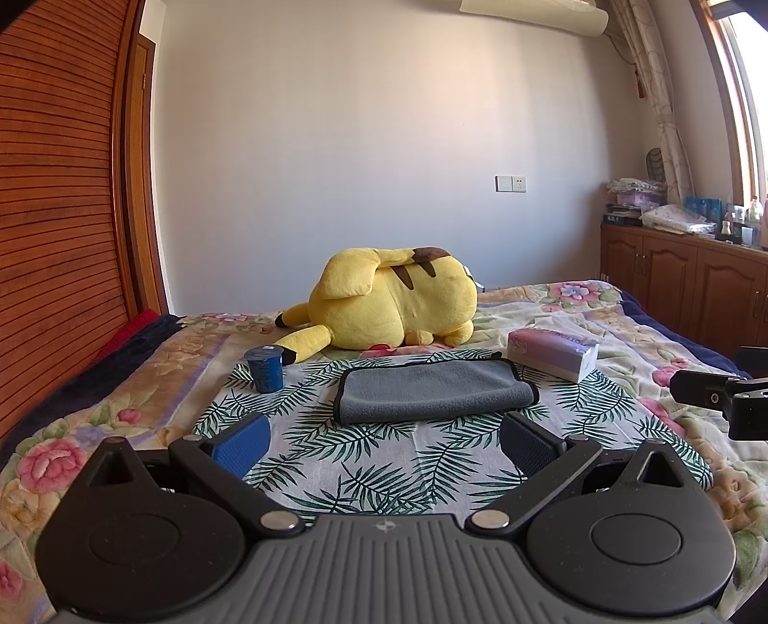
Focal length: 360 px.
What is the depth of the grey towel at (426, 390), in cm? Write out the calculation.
Physical span ≈ 27.2 cm
Opposite edges: (335, 399), (527, 382)
Apparent span = √((527 - 335)² + (399 - 382)²) = 193 px
Depth = focal length × physical span / apparent span = 360 × 27.2 / 193 = 50.7 cm
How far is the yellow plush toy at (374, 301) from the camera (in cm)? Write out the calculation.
Physical span ≈ 20.9 cm
Opposite edges: (368, 248), (379, 344)
Apparent span = √((379 - 368)² + (344 - 248)²) = 97 px
Depth = focal length × physical span / apparent span = 360 × 20.9 / 97 = 77.6 cm
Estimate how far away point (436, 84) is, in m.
1.465
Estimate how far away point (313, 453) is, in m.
0.395
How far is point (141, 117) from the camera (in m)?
1.277
